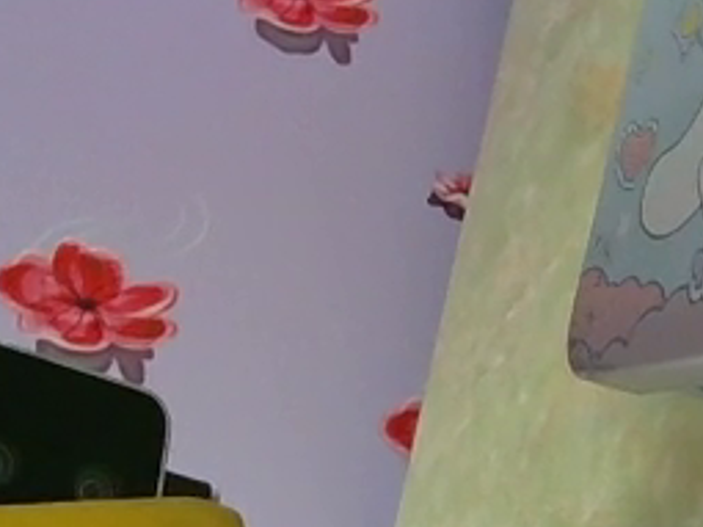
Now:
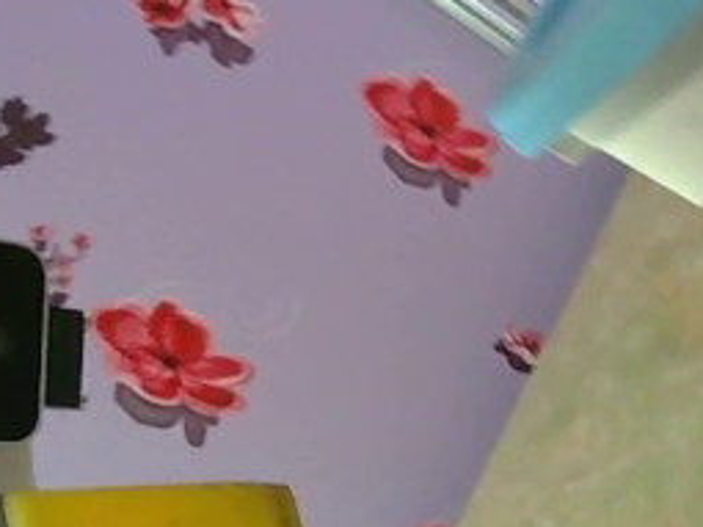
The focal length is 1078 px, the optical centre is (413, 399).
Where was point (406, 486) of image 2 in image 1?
[371, 370]
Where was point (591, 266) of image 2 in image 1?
[499, 82]
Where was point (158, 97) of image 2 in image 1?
out of view
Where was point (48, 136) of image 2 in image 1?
out of view
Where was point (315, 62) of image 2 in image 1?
out of view
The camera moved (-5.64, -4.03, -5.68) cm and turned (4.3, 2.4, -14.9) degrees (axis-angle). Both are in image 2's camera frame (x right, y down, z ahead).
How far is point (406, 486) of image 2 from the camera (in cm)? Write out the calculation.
Same point in image 1: (371, 370)
Lens distortion: small
With the camera's turn undone = (371, 370) rotated by (-4.3, -2.4, 14.9) degrees = (325, 434)
Parallax in x = 325 - 406 = -81 px
Pixels from centre = 325 - 413 = -88 px
Depth = (focal length * move right - pixels from centre * move ahead) / parallax = (1078 * (-5.64) - (-88) * (-5.68)) / (-81) = (-6079.92 - 499.84) / (-81) = -6579.76 / (-81) = 81.2 cm
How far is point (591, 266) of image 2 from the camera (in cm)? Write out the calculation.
Same point in image 1: (499, 82)
Lens distortion: small
With the camera's turn undone = (499, 82) rotated by (-4.3, -2.4, 14.9) degrees = (520, 194)
Parallax in y = 194 - 266 = -72 px
Pixels from centre = 194 - 399 = -205 px
Depth = (focal length * move down - pixels from centre * move ahead) / parallax = (1078 * (-4.03) - (-205) * (-5.68)) / (-72) = (-4344.34 - 1164.4) / (-72) = -5508.74 / (-72) = 76.5 cm
